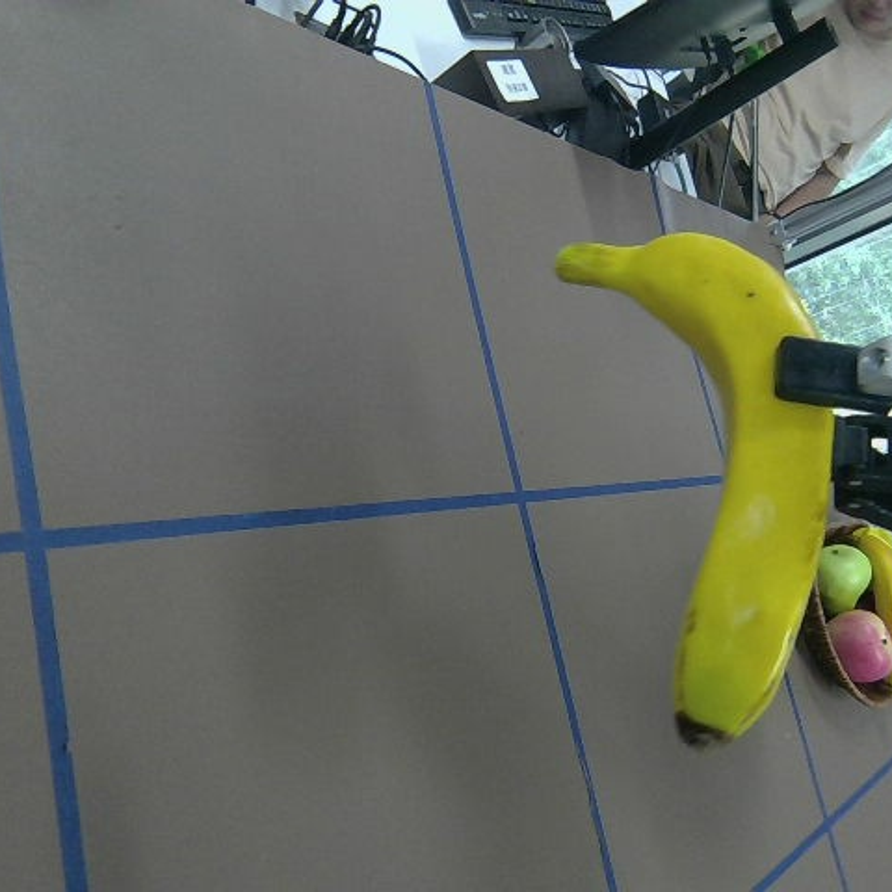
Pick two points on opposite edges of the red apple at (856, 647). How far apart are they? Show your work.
Actual size ≈ 6.1 cm
Edges: (838, 657), (886, 633)
Apparent size = √((886 − 838)² + (657 − 633)²) = 54 px
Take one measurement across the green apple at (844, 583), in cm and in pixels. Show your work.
Actual size ≈ 7.9 cm
Edges: (844, 545), (844, 610)
Apparent size = 610 − 545 = 65 px
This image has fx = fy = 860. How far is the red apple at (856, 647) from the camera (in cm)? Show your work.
Distance from the camera = focal length × actual size / apparent size = 860 × 6.1 / 54 = 97.1 cm
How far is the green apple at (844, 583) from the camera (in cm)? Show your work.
Distance from the camera = focal length × actual size / apparent size = 860 × 7.9 / 65 = 104.5 cm
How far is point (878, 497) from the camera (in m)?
0.336
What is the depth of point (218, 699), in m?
0.479
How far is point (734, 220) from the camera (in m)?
1.274
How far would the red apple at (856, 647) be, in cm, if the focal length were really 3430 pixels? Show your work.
Distance from the camera = focal length × actual size / apparent size = 3430 × 6.1 / 54 = 387.5 cm
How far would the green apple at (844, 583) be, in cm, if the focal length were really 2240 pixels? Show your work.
Distance from the camera = focal length × actual size / apparent size = 2240 × 7.9 / 65 = 272.2 cm
